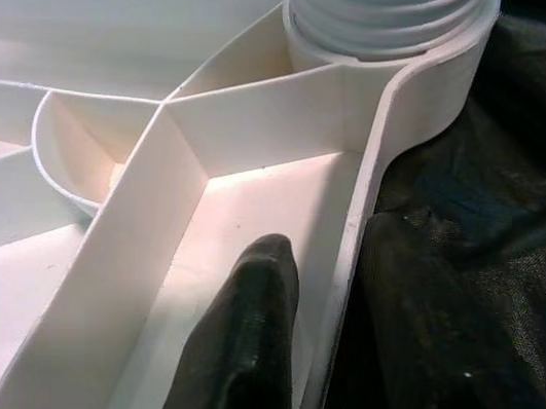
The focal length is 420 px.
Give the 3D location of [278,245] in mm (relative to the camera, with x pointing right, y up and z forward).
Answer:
(1, -9, 93)

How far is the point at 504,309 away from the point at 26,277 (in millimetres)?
155

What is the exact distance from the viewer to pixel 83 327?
109 millimetres

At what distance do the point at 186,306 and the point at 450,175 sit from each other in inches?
3.49

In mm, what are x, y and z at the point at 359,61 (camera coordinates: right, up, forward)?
(23, 39, 111)

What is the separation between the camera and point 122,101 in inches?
5.39

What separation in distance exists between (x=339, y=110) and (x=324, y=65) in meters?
0.016

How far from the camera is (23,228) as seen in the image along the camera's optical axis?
160 mm

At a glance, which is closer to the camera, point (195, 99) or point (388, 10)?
point (388, 10)

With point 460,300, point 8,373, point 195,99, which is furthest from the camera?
point 195,99

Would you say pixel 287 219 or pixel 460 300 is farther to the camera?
pixel 287 219

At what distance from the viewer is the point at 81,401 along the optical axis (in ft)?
0.365

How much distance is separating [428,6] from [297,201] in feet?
0.232

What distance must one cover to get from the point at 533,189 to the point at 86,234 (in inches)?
4.77

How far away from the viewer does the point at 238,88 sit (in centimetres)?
12.3

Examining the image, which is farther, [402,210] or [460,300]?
[402,210]

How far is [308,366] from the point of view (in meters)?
0.093

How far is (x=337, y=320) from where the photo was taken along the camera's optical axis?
0.074m

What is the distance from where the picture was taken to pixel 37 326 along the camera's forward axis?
9.7cm

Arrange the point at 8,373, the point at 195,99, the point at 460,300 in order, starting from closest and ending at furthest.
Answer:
the point at 460,300 → the point at 8,373 → the point at 195,99

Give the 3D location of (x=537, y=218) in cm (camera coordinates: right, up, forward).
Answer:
(7.0, -0.4, 10.8)

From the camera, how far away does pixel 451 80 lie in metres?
0.109

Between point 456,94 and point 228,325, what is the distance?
0.305ft
